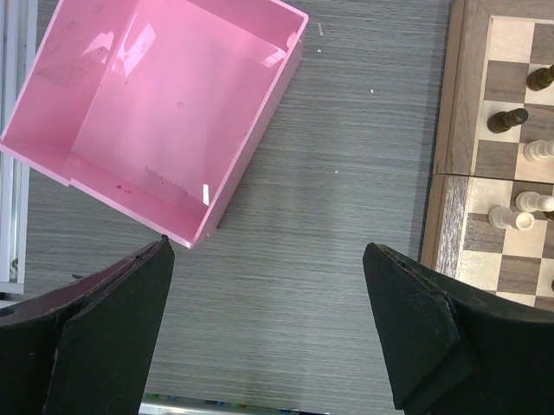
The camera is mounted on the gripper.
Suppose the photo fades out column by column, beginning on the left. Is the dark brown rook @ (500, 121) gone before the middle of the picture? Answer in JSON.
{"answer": "no"}

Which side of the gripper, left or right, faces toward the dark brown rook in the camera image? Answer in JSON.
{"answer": "right"}

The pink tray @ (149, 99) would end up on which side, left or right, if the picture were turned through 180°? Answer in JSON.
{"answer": "right"}

